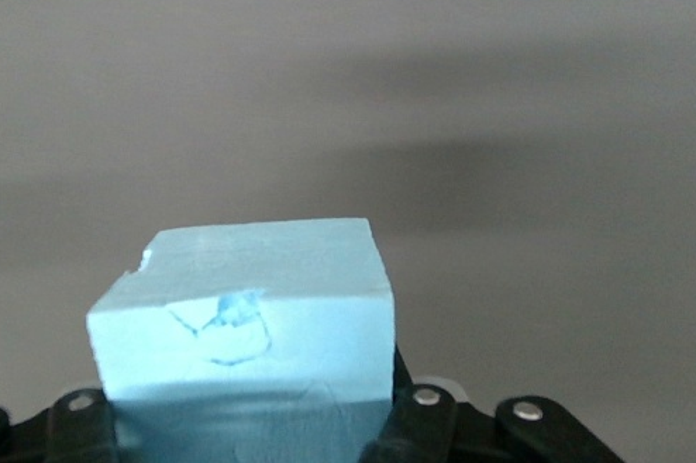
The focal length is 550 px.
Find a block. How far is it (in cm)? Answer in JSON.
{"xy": [245, 345], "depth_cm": 11.1}
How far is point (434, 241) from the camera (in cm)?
39.4
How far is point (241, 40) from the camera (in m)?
0.352
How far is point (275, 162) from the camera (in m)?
0.378
